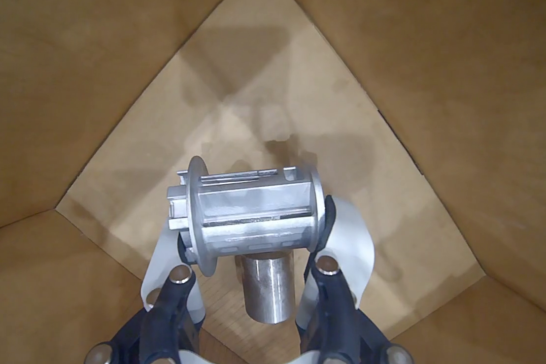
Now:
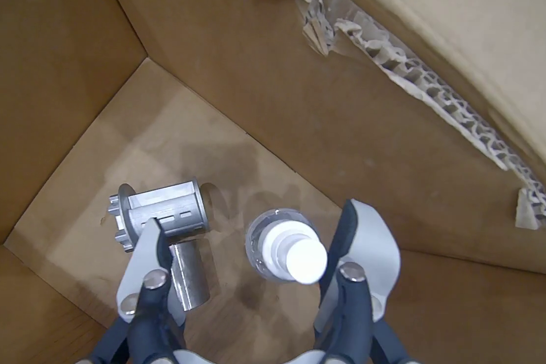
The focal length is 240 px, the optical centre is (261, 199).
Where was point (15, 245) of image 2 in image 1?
[70, 211]
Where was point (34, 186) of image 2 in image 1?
[93, 147]
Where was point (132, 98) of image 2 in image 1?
[230, 31]
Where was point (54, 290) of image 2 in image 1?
[122, 267]
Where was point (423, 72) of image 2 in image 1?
out of view
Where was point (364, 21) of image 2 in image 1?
out of view
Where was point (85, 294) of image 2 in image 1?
hidden
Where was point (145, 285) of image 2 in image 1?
on the gripper
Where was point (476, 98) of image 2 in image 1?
out of view
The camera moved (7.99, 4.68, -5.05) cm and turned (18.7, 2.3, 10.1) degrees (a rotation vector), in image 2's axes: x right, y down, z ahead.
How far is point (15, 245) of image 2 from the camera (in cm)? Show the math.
Match in image 1: (70, 211)
Lens distortion: too large to triangulate
Depth by eye: about 19.9 cm
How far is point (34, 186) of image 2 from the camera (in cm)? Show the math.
Match in image 1: (93, 147)
Lens distortion: too large to triangulate
Depth by eye: about 19.8 cm
